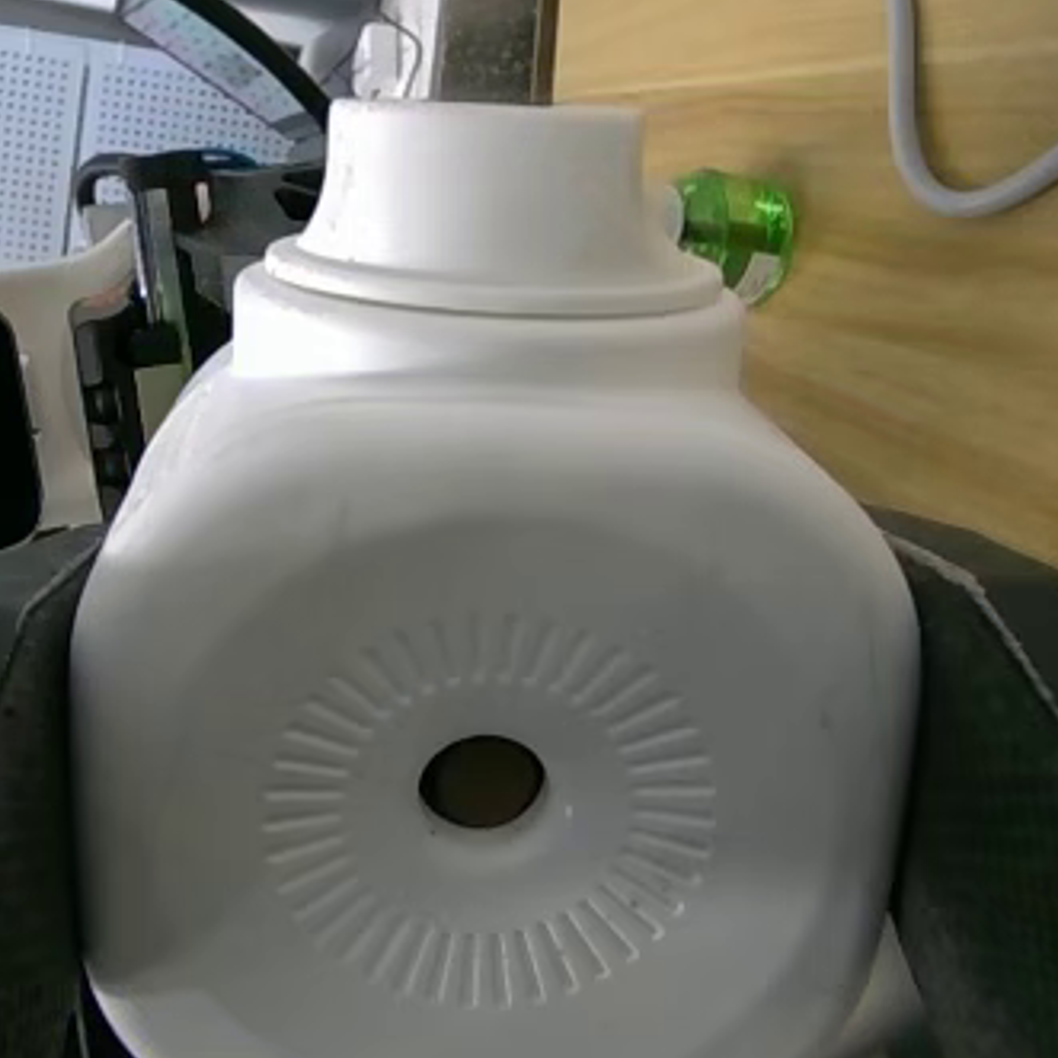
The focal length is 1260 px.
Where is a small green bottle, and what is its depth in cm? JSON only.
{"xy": [736, 222], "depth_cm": 40.4}
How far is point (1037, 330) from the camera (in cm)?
30.5
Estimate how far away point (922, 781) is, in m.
0.083
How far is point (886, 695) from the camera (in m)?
0.079
